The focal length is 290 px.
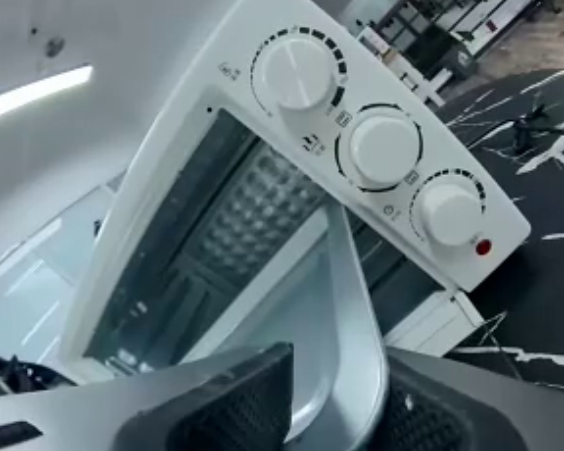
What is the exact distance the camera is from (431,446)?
0.210ft

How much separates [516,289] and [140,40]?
12.995 ft

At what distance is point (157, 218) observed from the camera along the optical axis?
222mm

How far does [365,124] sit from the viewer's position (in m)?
0.150

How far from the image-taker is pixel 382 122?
140 millimetres

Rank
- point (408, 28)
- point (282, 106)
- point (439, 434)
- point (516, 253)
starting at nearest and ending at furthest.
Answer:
point (439, 434) < point (282, 106) < point (516, 253) < point (408, 28)

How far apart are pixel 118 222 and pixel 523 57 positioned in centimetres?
266.0

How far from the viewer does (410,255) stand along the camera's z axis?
0.195 metres

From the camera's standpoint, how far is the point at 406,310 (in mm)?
235

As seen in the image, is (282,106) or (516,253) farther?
(516,253)

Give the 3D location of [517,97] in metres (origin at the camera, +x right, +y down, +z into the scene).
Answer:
(0.319, -0.174, 0.307)

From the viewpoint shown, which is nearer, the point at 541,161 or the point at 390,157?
the point at 390,157

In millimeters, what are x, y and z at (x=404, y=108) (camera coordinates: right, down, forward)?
(68, -66, 150)

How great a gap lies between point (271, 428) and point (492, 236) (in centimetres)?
18.0

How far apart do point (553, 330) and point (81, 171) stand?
4.042 metres

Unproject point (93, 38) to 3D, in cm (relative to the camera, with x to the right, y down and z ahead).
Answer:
(-218.7, -203.2, 272.8)

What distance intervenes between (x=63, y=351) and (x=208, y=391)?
311mm

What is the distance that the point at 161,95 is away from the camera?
349.4 centimetres

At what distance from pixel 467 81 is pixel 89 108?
4267 mm

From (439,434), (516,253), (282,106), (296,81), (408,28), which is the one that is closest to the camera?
(439,434)

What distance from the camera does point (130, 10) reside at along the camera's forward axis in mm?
2654

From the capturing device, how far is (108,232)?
20.8cm

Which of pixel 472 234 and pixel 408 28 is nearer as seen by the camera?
pixel 472 234
